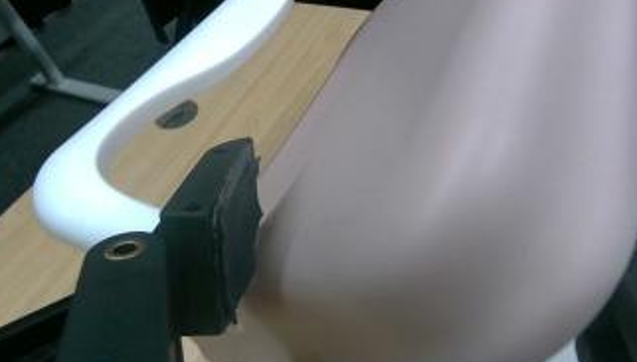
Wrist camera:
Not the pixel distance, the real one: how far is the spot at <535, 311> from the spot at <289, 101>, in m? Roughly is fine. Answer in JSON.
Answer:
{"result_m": 0.43}
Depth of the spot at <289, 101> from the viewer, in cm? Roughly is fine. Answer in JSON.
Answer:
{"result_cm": 48}
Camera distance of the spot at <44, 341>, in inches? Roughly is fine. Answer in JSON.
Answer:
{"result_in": 3}
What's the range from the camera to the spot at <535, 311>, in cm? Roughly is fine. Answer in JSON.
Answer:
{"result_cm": 6}
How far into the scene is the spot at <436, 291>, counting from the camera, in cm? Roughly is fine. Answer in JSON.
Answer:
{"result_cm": 7}
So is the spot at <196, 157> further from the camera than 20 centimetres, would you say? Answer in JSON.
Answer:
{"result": true}
